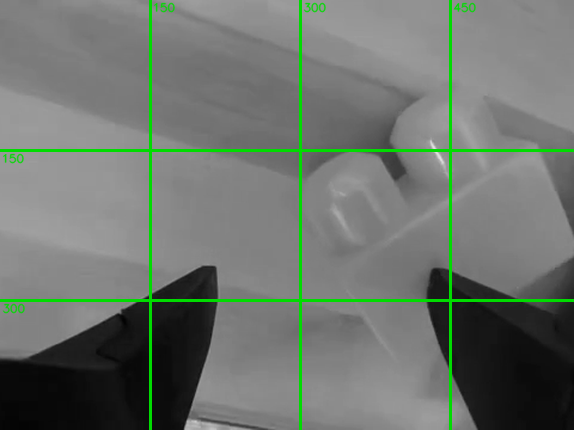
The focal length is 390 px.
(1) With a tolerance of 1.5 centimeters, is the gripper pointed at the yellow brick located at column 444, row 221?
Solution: no
